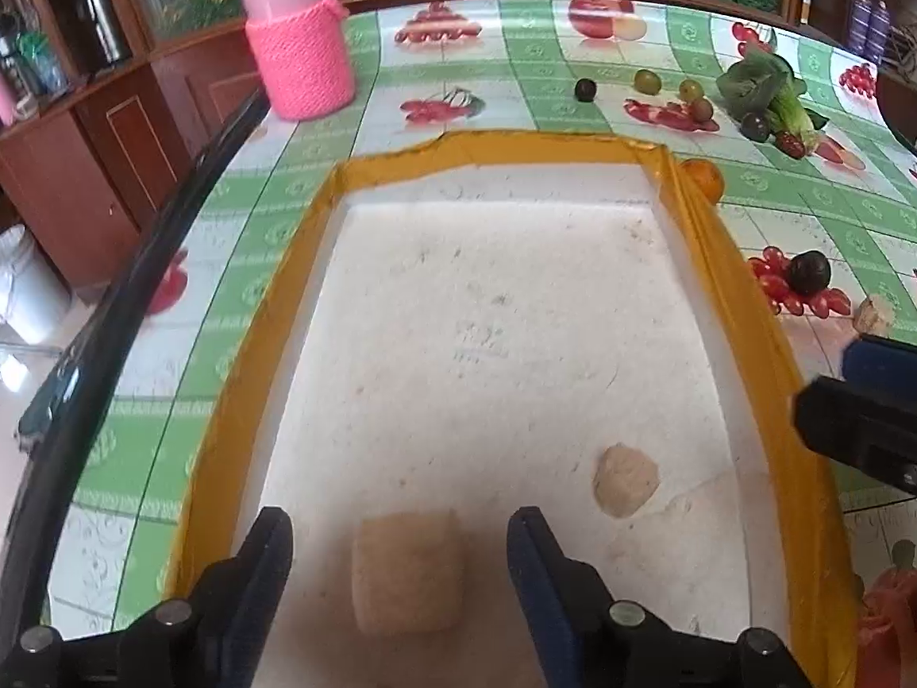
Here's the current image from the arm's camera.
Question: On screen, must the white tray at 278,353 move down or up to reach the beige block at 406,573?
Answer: down

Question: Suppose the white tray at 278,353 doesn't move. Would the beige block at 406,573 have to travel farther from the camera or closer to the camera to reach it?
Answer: farther

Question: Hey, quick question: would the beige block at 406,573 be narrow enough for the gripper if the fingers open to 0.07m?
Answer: yes

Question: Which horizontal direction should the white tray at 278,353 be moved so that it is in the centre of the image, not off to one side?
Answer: right

